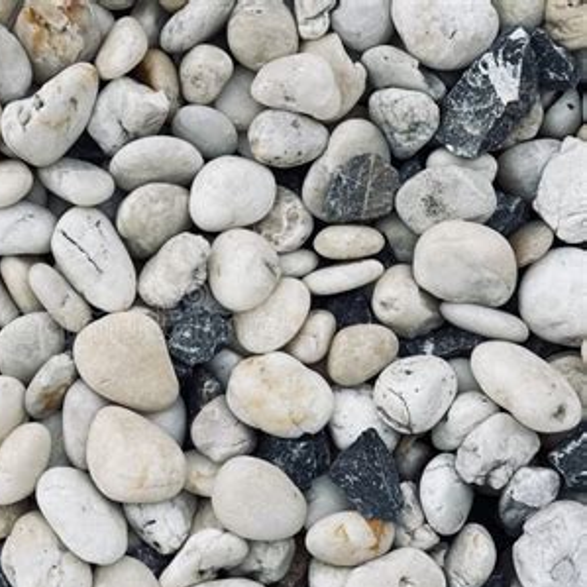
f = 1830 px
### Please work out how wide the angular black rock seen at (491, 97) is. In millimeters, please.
Roughly 25 millimetres.

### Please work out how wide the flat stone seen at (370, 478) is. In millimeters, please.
Roughly 20 millimetres.

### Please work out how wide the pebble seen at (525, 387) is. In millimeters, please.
Roughly 21 millimetres.

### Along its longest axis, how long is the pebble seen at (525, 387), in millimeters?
Roughly 43 millimetres.

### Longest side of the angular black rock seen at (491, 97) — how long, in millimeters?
Roughly 48 millimetres.

